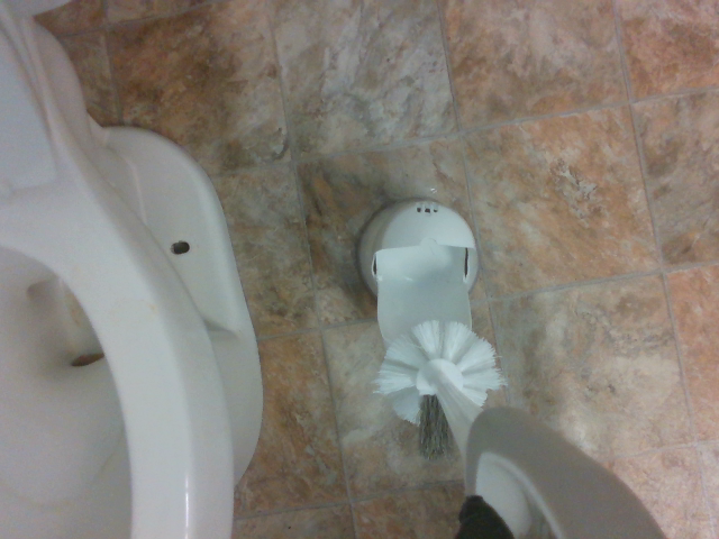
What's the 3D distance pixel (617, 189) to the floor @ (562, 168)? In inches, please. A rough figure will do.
Approx. 3 inches.

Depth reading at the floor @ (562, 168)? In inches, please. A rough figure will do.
Approx. 33 inches.

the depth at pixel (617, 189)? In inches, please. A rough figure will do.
Approx. 33 inches.

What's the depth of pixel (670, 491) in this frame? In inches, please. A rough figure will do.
Approx. 32 inches.

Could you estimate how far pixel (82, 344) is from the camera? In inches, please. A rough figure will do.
Approx. 30 inches.

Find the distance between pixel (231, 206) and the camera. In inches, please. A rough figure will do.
Approx. 33 inches.

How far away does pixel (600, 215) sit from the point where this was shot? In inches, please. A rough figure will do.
Approx. 32 inches.

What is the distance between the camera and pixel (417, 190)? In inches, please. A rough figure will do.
Approx. 33 inches.

